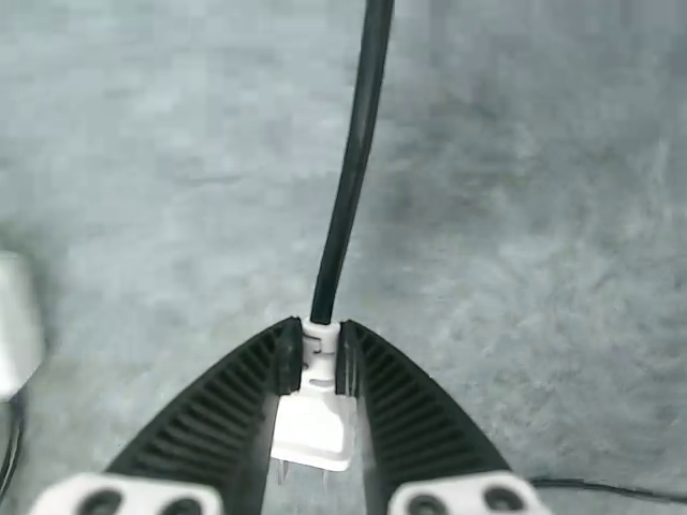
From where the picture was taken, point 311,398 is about 13 centimeters away.
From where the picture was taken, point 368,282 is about 17 centimeters away.
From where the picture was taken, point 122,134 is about 16 centimeters away.
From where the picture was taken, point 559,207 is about 16 centimeters away.
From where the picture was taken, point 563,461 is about 20 centimeters away.
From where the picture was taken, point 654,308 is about 17 centimeters away.
